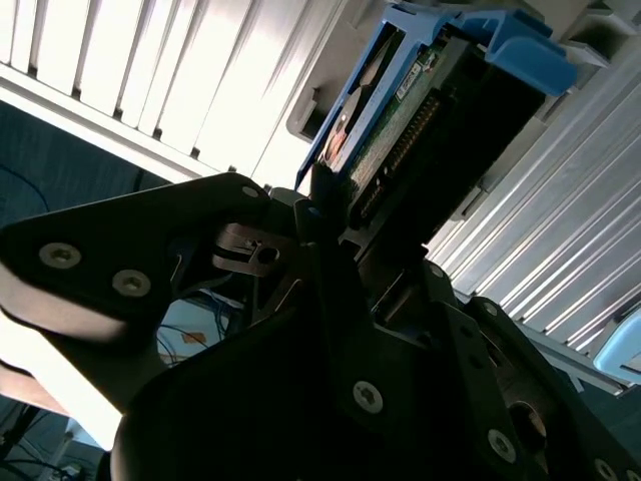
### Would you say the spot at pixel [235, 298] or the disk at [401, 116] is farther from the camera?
I'd go with the spot at pixel [235, 298].

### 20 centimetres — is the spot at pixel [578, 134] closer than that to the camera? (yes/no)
No

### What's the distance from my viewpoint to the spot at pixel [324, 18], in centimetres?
Roughly 32.9 centimetres from the viewpoint.

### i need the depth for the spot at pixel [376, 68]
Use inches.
6.9 inches.

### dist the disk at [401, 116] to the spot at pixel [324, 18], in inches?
The distance is about 10.2 inches.

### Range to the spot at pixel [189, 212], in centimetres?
9.7 centimetres from the camera.

